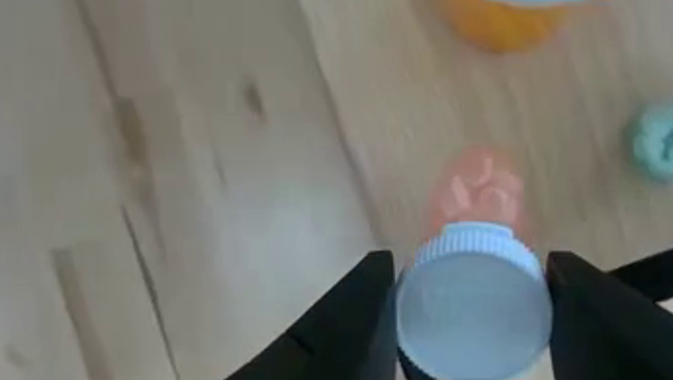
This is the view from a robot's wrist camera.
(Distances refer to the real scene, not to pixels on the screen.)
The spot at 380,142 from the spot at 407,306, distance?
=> about 94mm
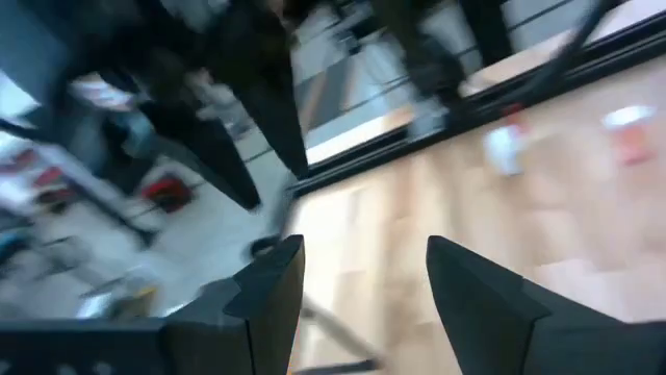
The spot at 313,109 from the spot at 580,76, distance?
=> about 2994mm
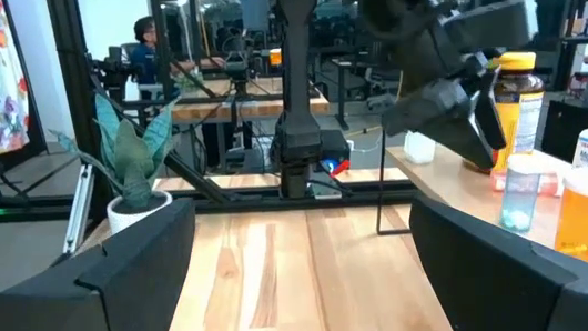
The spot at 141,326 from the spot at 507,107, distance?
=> about 450mm
